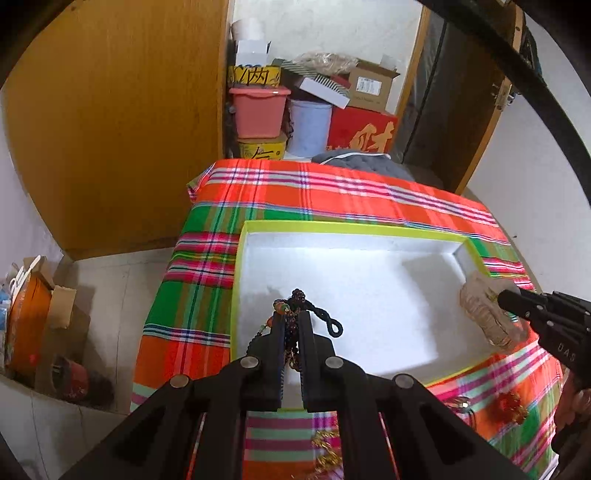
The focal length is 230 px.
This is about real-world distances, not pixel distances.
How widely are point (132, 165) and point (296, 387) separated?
2.245ft

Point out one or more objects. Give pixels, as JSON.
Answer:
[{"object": "dark beaded string", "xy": [296, 301]}]

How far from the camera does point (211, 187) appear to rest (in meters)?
0.28

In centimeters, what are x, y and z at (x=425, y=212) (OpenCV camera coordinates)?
(20.8, -7.2, 30.9)

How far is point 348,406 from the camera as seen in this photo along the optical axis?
0.182ft

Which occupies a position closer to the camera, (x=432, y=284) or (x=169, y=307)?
(x=169, y=307)

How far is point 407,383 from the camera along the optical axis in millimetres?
63

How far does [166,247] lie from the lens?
0.81 meters

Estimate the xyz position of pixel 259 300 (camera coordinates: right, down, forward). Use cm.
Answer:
(-2.7, 3.5, 18.1)

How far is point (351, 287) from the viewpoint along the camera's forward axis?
0.20 metres

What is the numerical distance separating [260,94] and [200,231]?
0.68m

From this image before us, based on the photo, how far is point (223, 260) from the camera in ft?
0.68

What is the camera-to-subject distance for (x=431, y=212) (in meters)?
0.31

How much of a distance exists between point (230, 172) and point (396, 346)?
0.30 meters

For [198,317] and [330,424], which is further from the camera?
[198,317]

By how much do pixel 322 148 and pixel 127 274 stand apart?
0.99 meters

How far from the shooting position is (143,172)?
52.6 centimetres

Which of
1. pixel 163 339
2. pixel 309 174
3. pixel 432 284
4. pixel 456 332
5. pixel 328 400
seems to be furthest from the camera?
pixel 309 174
